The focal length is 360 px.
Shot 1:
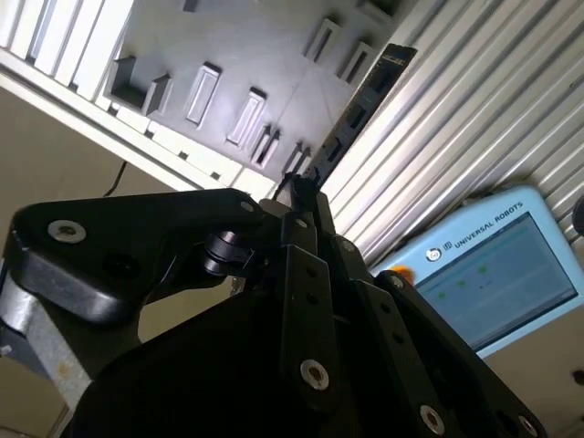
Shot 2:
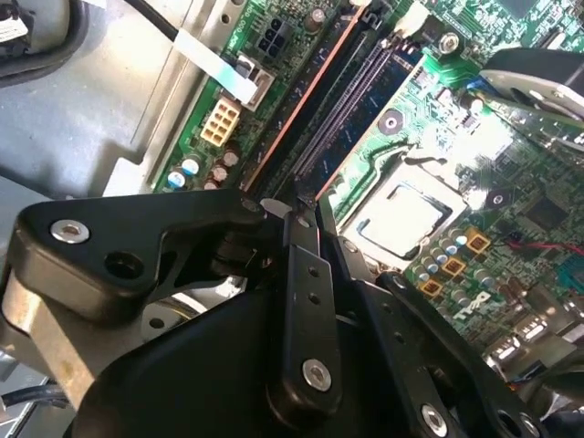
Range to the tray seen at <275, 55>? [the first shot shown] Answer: 13.0 inches
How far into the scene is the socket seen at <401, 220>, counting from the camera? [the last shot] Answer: 7.5 inches
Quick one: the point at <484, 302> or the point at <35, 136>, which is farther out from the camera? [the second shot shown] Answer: The point at <484, 302>
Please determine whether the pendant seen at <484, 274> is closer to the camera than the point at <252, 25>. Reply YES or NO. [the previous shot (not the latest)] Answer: NO
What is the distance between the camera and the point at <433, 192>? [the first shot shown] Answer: 16.0 inches
